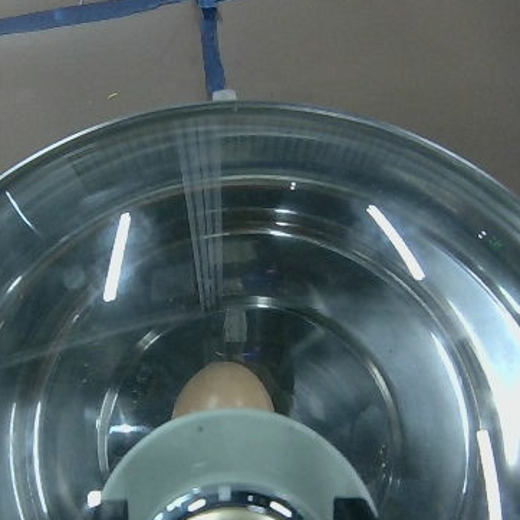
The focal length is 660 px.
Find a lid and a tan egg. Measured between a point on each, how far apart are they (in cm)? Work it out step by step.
Lid: pixel (101, 227), depth ~ 22.8 cm
Tan egg: pixel (223, 385), depth ~ 25.7 cm
Gap across the image ~ 7.3 cm
Depth gap = 25.7 - 22.8 = 2.9 cm
Distance = sqrt(gap across the image**2 + depth gap**2) = sqrt(7.3**2 + 2.9**2) = 7.9 cm
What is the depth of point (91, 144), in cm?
20.0
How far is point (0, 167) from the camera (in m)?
0.351
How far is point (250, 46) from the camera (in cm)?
33.9
